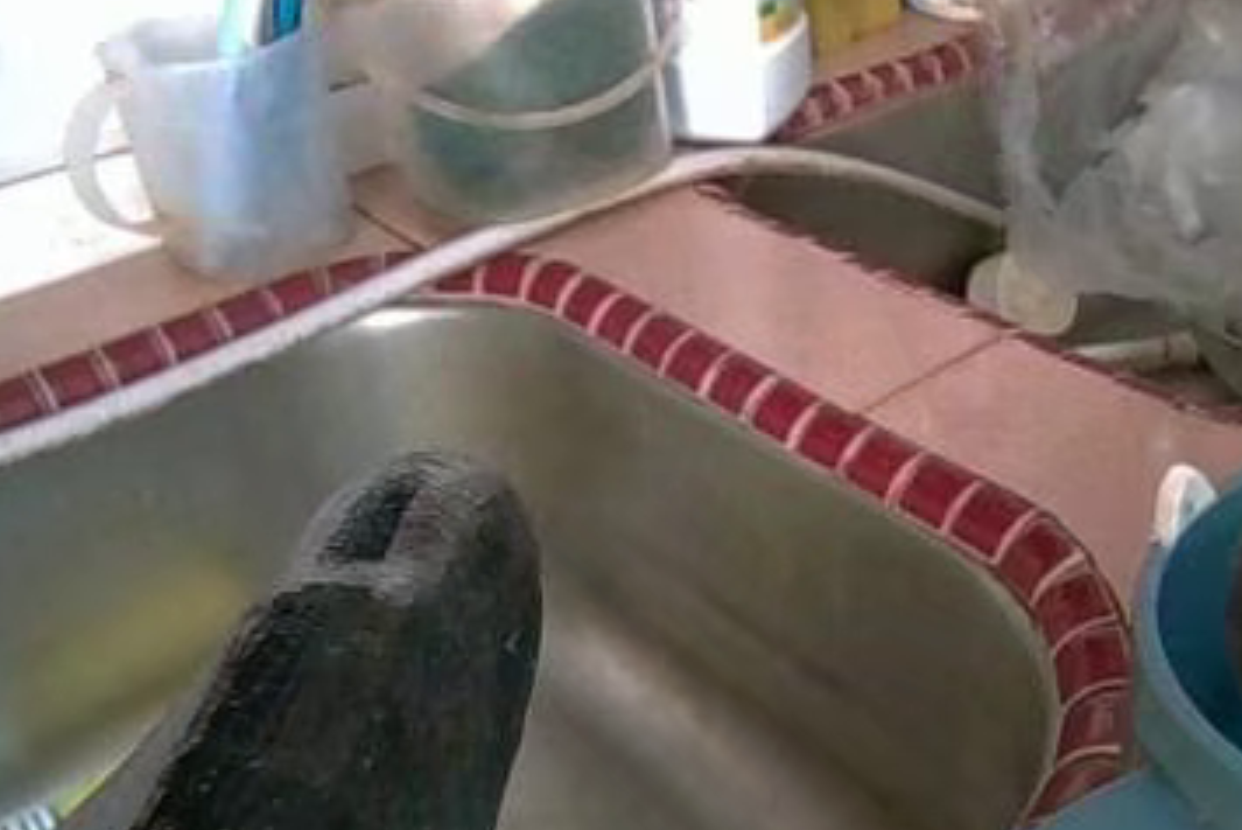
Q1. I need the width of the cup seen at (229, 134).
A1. 3.5 inches.

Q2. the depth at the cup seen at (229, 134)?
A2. 17.8 inches.

